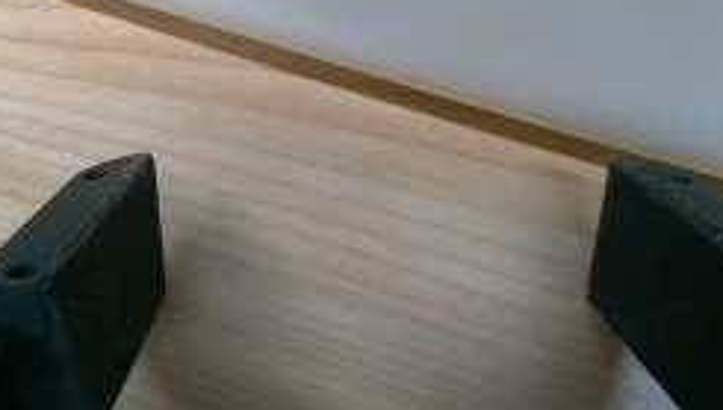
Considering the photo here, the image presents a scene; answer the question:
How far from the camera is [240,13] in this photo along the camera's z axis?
0.354 feet

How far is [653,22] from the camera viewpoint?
9.6cm

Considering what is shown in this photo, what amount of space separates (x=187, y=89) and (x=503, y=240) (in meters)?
0.064

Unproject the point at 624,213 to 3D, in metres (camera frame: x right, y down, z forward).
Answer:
(0.034, 0.001, 0.086)

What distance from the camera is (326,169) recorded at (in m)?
0.114

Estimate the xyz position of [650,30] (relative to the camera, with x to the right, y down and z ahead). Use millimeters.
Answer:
(43, -26, 96)

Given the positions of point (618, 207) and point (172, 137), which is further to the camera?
point (172, 137)

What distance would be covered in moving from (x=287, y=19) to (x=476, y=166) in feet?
0.139

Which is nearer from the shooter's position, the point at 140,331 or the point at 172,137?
the point at 140,331

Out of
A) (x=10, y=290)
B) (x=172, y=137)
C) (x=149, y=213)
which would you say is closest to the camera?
(x=10, y=290)

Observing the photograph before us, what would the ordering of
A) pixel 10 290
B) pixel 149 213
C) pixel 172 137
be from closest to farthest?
pixel 10 290, pixel 149 213, pixel 172 137

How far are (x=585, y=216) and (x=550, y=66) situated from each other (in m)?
0.028

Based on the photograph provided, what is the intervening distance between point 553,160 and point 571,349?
0.034 meters

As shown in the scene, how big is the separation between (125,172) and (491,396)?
0.205ft

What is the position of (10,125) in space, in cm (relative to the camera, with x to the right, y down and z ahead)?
(-6.5, -1.5, 11.4)

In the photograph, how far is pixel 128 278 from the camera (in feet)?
0.260

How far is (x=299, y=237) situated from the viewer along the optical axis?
10.8cm

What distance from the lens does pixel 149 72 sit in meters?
0.121

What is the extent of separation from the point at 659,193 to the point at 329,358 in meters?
0.052

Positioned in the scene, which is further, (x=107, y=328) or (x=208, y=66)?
(x=208, y=66)

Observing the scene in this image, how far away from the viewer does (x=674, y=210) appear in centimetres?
7.7

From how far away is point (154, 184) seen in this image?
0.087 meters

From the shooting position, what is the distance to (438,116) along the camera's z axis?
121mm
